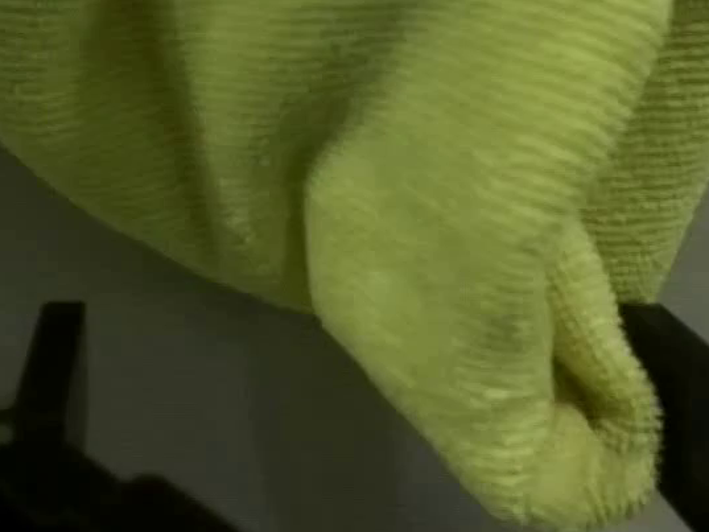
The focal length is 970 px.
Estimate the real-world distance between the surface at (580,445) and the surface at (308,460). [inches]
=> 2.3in
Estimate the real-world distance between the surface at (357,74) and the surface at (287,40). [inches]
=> 0.4in
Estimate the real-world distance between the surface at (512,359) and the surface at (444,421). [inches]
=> 0.5in
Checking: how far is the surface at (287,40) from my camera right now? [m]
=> 0.117m
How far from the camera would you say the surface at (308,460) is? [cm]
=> 17.9cm
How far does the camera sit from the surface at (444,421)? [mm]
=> 127mm
